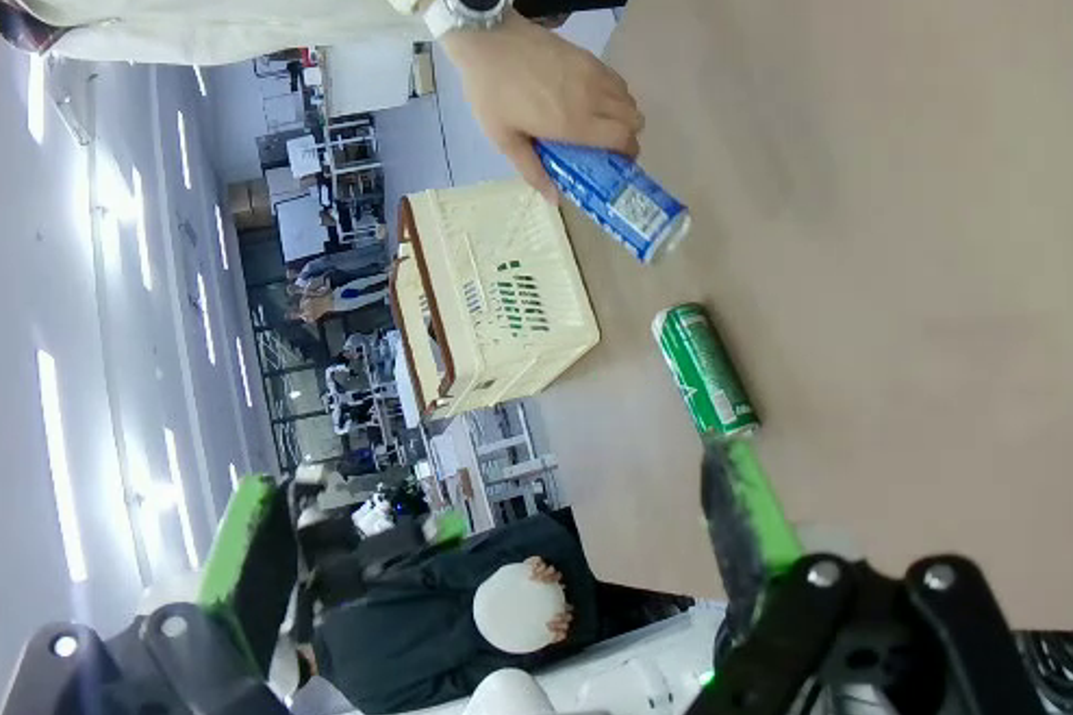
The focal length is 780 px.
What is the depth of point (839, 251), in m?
0.512
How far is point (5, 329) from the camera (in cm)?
284.4
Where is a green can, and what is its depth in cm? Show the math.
Position in the image: (707, 370)
Edge pixels: (677, 385), (732, 358)
Apparent span = √((732 − 677)² + (385 − 358)²) = 61 px
True span ≈ 5.7 cm
Distance from the camera = focal length × true span ÷ apparent span = 780 × 5.7 ÷ 61 = 72.9 cm
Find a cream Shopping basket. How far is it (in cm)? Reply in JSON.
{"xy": [500, 290], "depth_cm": 98.8}
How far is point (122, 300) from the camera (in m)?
4.344
